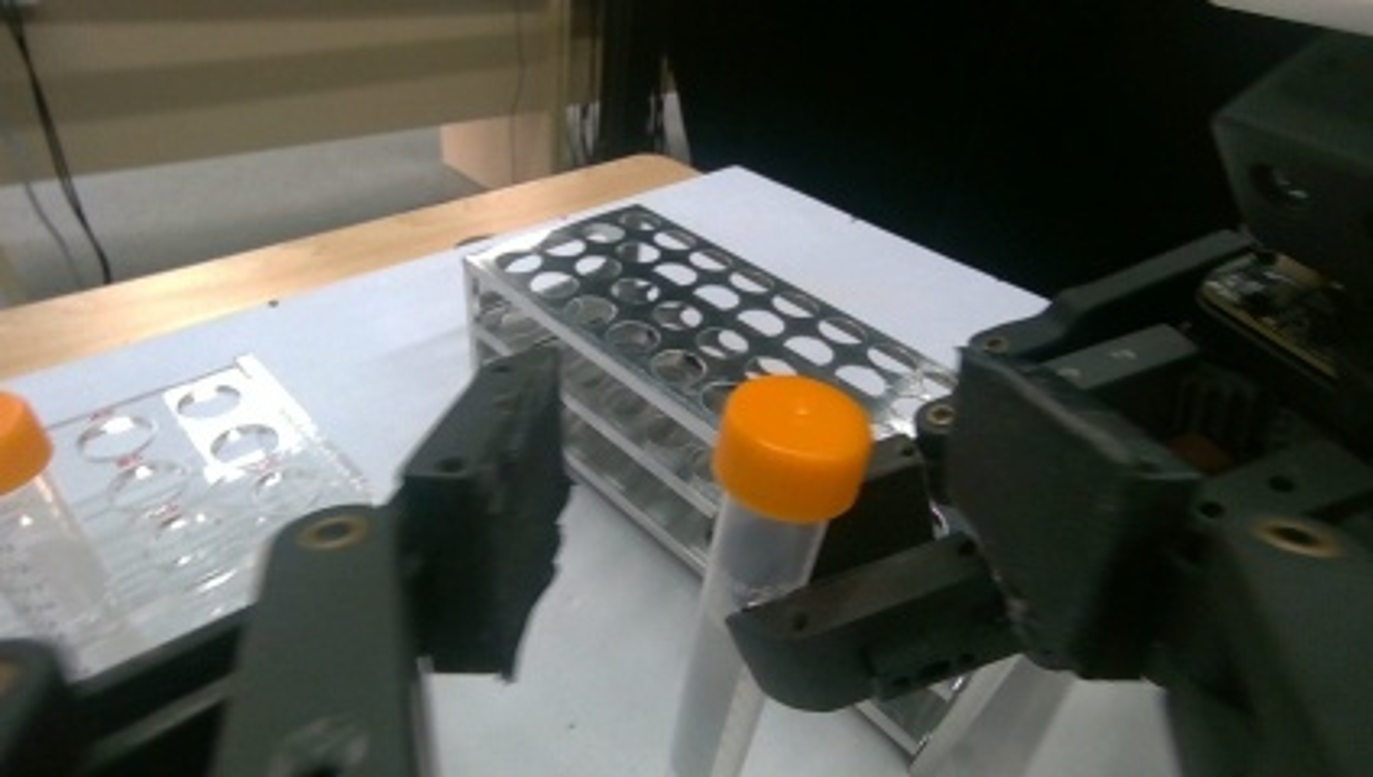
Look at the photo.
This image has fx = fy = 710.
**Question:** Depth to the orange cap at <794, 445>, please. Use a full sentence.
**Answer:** From where the picture was taken, the orange cap at <794, 445> is about 9.4 cm away.

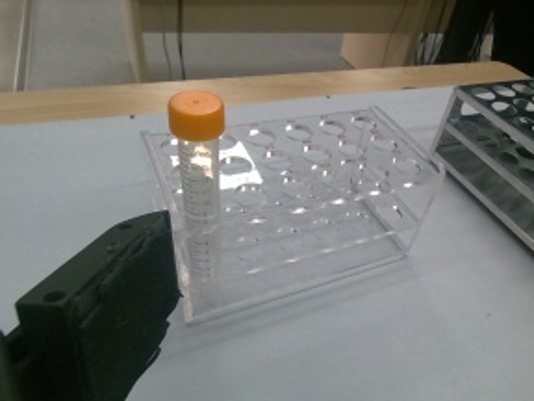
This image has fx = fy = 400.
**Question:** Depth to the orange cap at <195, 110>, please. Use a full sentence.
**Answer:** From where the picture was taken, the orange cap at <195, 110> is about 14.8 cm away.

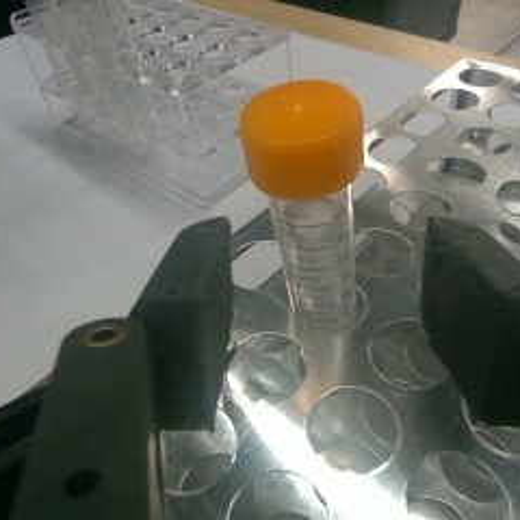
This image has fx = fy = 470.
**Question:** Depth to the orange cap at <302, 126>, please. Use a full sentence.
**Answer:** From where the picture was taken, the orange cap at <302, 126> is about 7.6 cm away.

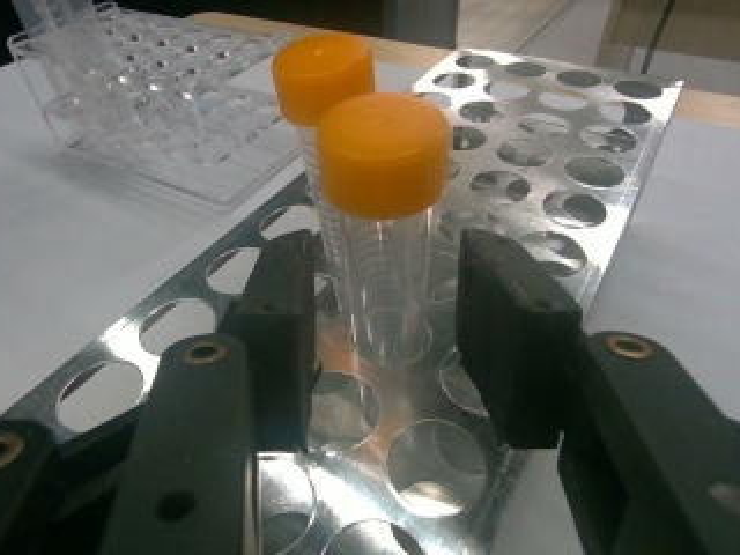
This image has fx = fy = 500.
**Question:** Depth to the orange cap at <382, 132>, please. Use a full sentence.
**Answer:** From where the picture was taken, the orange cap at <382, 132> is about 7.6 cm away.

